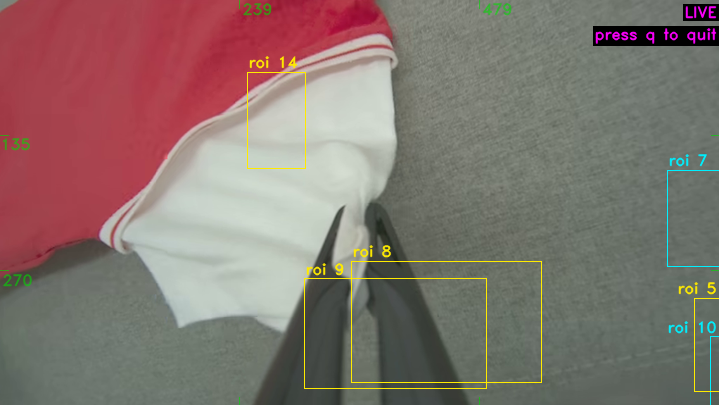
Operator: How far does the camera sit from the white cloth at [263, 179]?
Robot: 15.7cm from the camera.
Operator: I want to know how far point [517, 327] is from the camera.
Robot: Roughly 13.7cm.
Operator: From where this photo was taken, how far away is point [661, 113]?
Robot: 12.2cm, roughly.
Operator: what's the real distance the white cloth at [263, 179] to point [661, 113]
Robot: I get 15.6cm.
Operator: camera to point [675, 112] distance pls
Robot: Point [675, 112] sits about 12.0cm away.
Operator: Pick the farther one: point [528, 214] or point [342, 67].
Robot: Point [342, 67] is deeper.
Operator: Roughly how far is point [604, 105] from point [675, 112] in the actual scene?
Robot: About 2.2cm.
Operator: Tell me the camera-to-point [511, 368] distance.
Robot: I'd say 13.9cm.
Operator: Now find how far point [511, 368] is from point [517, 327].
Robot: 1.7cm or so.
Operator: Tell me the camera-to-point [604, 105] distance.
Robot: It's 12.9cm away.
